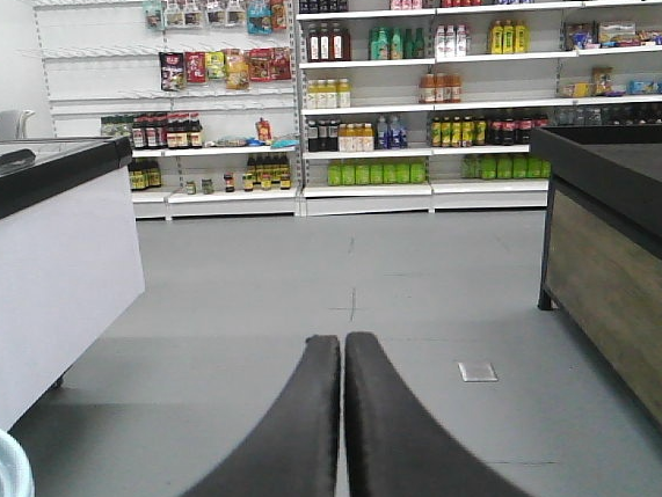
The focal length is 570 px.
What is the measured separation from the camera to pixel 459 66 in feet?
13.232

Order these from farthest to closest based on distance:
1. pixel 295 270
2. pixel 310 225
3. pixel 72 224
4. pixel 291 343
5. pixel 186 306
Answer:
1. pixel 310 225
2. pixel 295 270
3. pixel 186 306
4. pixel 291 343
5. pixel 72 224

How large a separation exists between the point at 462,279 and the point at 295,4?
93.42 inches

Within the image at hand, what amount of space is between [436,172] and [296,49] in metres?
1.350

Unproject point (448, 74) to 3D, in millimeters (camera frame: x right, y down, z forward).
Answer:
(823, -1228, 4019)

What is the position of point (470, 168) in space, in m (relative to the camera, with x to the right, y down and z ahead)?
(1.007, -0.582, 4.149)

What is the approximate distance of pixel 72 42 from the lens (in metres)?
4.131

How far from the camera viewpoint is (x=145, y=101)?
422.5cm

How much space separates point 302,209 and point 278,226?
284 millimetres

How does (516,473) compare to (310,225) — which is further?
(310,225)

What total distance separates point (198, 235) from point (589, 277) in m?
2.499

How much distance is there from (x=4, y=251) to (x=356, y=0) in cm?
335.1

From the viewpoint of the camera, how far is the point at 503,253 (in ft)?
10.276

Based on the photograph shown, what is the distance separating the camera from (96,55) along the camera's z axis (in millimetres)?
4142

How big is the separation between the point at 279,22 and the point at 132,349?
268.1 cm

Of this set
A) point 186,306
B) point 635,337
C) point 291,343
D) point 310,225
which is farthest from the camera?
point 310,225

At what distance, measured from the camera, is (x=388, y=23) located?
395.1 cm

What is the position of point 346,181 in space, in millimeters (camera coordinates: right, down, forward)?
(107, -489, 4147)

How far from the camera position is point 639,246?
153.8cm

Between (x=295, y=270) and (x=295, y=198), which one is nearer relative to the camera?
(x=295, y=270)

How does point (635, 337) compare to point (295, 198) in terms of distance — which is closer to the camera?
point (635, 337)

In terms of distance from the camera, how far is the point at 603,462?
1.534m

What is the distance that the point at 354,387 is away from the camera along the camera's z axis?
0.327 ft
